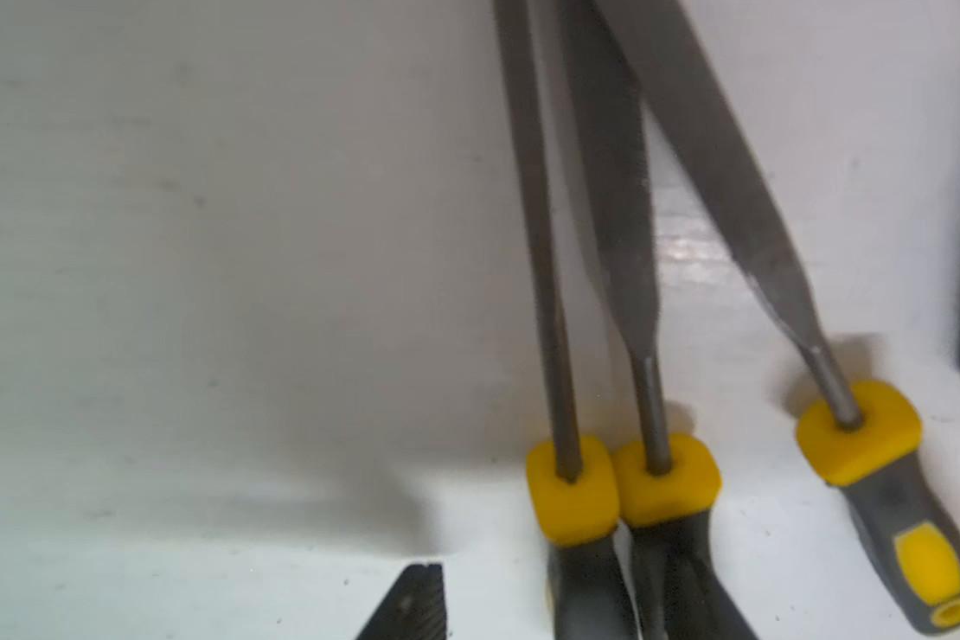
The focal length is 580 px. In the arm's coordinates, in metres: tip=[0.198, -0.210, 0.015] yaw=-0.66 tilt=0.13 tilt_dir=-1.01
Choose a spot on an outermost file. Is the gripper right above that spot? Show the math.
Outermost file: pixel (553, 335)
Spot straight below the gripper: (558, 589)
Error right in the image ≈ 0.000 m
Error up in the image ≈ 0.043 m
Image right, in the arm's axes = (cos(yaw), sin(yaw)) = (cos(-0.66), sin(-0.66)) = (0.790, -0.613)
Image up, in the arm's axes = (-sin(yaw), cos(yaw)) = (0.613, 0.790)
Move = error right × image right + error up × image up = 0.000 × (0.790, -0.613) + 0.043 × (0.613, 0.790) = (0.026, 0.034) m
Target = tip + move = (0.198, -0.210) + (0.026, 0.034) = (0.224, -0.176) m
Length of the move = √(0.026² + 0.034²) = 0.043 m
Lined up (within 0.02 m)? 0.043 ≥ 0.02, so no
